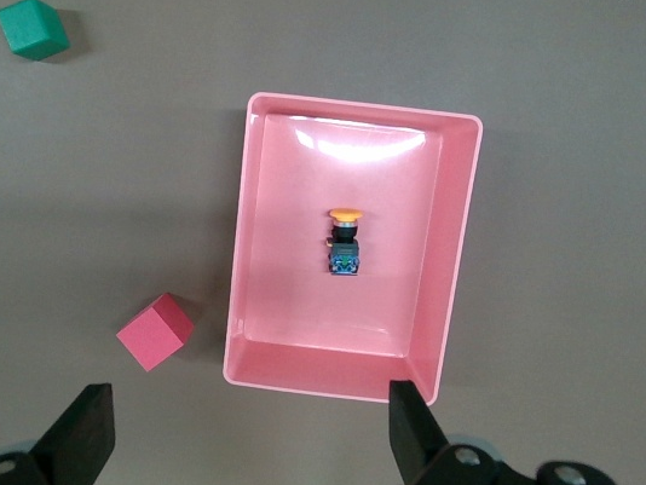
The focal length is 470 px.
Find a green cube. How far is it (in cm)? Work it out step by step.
Position in the image: (33, 29)
Opposite edges: (8, 40), (59, 18)
Apparent size = sqrt((59 - 8)^2 + (40 - 18)^2) = 56 px
Real size ≈ 6.4 cm
Depth = focal length * real size / apparent size = 470 * 6.4 / 56 = 53.7 cm
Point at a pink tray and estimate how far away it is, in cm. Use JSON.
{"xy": [310, 332], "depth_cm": 61.5}
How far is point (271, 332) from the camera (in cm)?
61.8
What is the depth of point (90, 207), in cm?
60.2
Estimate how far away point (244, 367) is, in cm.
55.5
